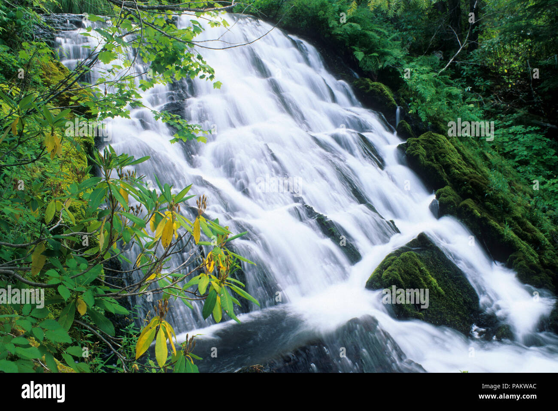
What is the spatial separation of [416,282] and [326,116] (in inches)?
202

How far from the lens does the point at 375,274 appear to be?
490 cm

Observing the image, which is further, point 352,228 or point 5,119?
point 352,228

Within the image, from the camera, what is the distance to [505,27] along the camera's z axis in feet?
29.4

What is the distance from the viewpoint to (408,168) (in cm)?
770

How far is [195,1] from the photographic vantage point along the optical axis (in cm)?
265

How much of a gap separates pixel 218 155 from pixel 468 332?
4988mm

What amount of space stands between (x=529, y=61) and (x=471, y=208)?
24.7 ft

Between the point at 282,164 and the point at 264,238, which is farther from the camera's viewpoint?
the point at 282,164

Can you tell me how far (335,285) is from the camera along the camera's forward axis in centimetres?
490

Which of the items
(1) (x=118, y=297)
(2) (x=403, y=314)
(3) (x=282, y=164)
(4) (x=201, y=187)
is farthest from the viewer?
(3) (x=282, y=164)

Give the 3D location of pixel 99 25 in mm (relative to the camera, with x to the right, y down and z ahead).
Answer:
(-4161, -4191, 7582)

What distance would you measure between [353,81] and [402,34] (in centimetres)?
333

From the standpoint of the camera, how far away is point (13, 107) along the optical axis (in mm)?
1646

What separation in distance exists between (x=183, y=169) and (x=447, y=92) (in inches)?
337

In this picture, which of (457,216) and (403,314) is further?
(457,216)

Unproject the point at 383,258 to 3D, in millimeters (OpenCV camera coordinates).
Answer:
(1677, 857, 5238)

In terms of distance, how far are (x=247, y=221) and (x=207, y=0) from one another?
117 inches

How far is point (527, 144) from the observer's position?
366 inches

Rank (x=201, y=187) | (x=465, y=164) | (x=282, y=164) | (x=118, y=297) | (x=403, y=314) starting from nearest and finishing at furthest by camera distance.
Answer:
1. (x=118, y=297)
2. (x=403, y=314)
3. (x=201, y=187)
4. (x=282, y=164)
5. (x=465, y=164)

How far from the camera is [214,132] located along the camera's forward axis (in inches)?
265

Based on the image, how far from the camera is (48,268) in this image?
1.88 m

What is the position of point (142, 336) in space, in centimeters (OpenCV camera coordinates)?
(-58, 56, 139)
